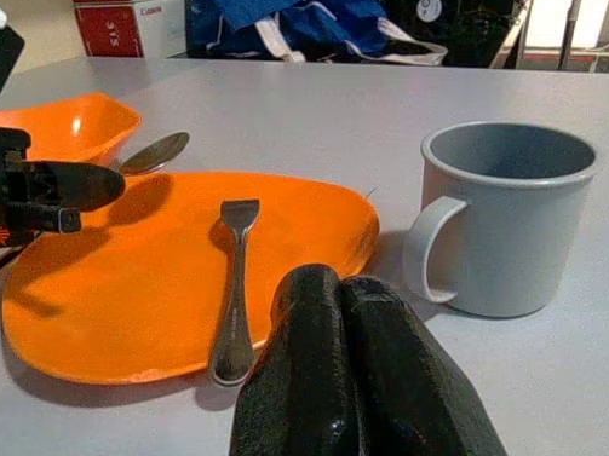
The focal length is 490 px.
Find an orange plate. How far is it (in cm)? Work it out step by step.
Location: (115, 301)
Opposite edges: (4, 300), (375, 244)
Size in the image = sqrt((375 - 4)**2 + (300 - 244)**2) = 375 px
True size ~ 21.3 cm
Distance from the camera = focal length * true size / size in the image = 490 * 21.3 / 375 = 27.8 cm
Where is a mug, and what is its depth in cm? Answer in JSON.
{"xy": [487, 244], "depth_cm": 22.9}
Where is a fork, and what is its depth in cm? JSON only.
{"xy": [231, 362], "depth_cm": 21.8}
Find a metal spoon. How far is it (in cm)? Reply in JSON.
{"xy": [150, 159], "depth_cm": 35.4}
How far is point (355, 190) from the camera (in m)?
0.368
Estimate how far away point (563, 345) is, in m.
0.234
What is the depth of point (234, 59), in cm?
90.8
